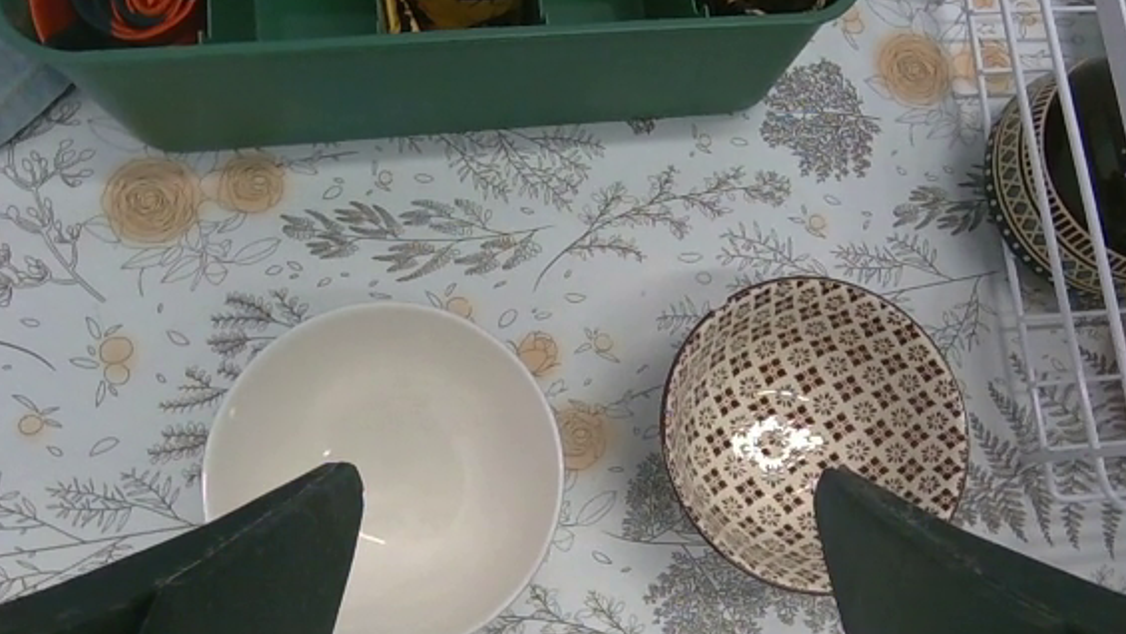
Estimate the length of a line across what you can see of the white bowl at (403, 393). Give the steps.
Physical size: about 11.6 cm
Edges: (273, 344), (513, 600)
Size in the image = sqrt((513 - 273)^2 + (600 - 344)^2) = 351 px
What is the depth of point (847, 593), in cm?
13.4
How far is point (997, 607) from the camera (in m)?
0.084
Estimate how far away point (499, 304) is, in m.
0.337
